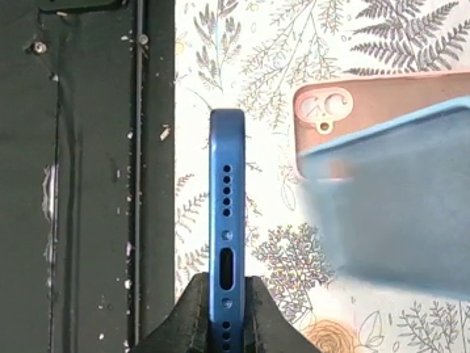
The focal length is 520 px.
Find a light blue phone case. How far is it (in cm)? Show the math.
Location: (402, 192)
Edges: (391, 120), (448, 297)
Apparent size = √((448 - 391)² + (297 - 120)²) = 186 px
True size ≈ 7.3 cm
Depth = focal length · true size / apparent size = 520 · 7.3 / 186 = 20.4 cm
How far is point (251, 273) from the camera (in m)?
0.372
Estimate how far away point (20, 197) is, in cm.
40.0
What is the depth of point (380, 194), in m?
0.224
